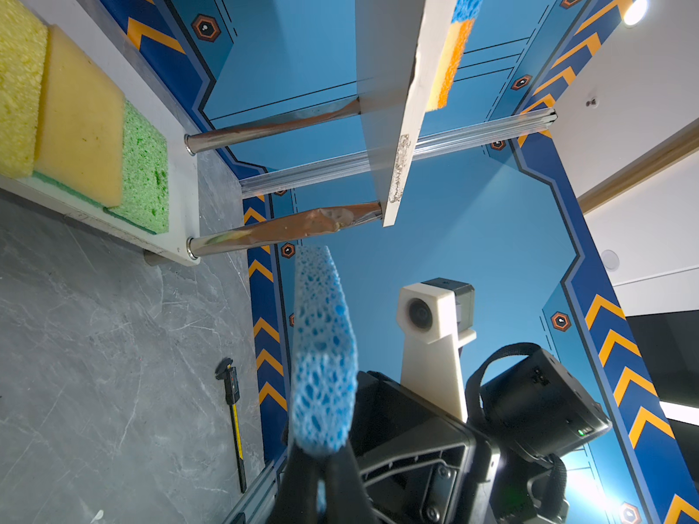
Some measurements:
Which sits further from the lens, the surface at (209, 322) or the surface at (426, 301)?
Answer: the surface at (209, 322)
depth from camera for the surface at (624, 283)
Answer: 218.8 cm
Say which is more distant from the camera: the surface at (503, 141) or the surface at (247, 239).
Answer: the surface at (503, 141)
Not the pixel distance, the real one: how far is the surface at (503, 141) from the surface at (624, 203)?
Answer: 164.2 cm
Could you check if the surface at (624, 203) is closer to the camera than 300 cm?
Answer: yes
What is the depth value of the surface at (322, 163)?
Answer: 90.3 cm
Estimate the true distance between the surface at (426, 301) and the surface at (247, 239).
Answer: 27.4 cm
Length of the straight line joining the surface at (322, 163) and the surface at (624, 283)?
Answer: 235.4 cm
